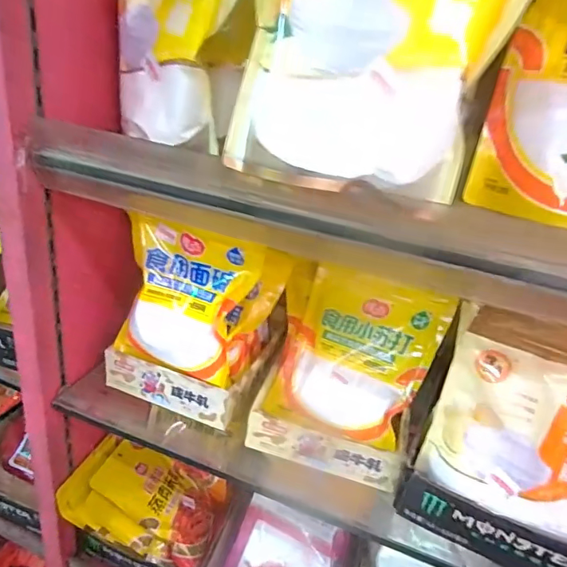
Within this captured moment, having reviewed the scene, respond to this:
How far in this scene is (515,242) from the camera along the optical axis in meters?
0.466

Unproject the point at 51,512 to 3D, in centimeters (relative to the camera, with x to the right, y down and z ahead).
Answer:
(-27.7, 27.4, 52.9)

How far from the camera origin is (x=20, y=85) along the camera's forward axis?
1.172ft

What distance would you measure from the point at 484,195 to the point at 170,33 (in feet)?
0.892

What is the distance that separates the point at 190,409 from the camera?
484mm

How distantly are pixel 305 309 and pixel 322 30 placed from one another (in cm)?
31.4

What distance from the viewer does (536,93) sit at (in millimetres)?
387

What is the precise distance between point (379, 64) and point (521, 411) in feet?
0.872

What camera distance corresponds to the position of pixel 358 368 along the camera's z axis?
0.508 meters

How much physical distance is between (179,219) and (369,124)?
0.697 ft

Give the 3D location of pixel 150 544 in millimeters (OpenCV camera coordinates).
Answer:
(-168, 330, 566)

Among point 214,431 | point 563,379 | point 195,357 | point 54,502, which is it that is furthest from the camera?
point 214,431

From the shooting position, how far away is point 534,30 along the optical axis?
383 mm

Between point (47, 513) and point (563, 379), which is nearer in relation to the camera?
point (563, 379)

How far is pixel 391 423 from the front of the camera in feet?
1.622

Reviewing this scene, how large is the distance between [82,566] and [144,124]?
575mm

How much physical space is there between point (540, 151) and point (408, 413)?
0.837ft

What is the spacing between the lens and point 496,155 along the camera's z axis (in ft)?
1.339

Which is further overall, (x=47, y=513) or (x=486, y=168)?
(x=47, y=513)

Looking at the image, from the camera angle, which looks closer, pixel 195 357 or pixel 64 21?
pixel 64 21

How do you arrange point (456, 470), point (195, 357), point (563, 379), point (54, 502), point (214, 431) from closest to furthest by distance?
1. point (563, 379)
2. point (456, 470)
3. point (195, 357)
4. point (54, 502)
5. point (214, 431)

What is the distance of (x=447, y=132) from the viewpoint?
0.288 metres

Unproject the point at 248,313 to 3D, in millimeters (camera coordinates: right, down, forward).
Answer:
(-37, 32, 489)
